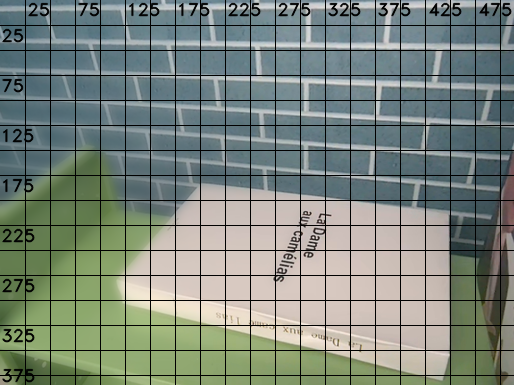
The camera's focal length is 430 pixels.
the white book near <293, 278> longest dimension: 0.267m
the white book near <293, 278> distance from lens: 0.360m
